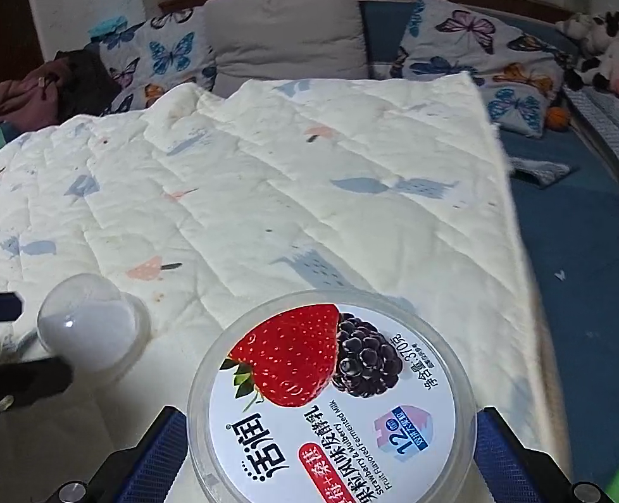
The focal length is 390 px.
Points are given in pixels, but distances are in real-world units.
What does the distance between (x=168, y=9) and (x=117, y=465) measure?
2.17 m

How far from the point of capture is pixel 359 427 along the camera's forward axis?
3.93 inches

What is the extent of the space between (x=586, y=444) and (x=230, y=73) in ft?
5.10

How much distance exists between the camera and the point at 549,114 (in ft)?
3.63

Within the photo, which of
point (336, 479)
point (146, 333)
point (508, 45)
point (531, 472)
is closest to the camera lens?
point (531, 472)

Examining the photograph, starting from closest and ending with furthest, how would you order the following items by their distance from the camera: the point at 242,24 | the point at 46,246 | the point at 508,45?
the point at 46,246, the point at 508,45, the point at 242,24

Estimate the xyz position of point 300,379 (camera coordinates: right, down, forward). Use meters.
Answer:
(-0.003, 0.037, 0.111)

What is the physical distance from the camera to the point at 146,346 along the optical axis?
19.4 centimetres

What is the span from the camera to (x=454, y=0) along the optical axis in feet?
4.54

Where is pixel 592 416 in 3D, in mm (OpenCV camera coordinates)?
(403, 220, 411)

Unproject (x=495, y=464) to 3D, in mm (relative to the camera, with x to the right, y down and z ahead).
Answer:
(50, 56, 84)

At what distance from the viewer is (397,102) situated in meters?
0.40

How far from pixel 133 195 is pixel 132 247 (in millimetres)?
79

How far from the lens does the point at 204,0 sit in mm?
1666

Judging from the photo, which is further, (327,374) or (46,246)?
(46,246)

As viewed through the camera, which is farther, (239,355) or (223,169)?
(223,169)

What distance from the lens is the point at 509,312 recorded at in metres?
0.19

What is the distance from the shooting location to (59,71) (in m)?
1.38

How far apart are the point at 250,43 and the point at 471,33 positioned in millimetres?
793

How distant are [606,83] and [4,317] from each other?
1521 mm

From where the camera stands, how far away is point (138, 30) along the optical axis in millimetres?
1367

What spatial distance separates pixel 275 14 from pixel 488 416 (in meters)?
1.50

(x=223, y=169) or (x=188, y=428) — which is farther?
(x=223, y=169)
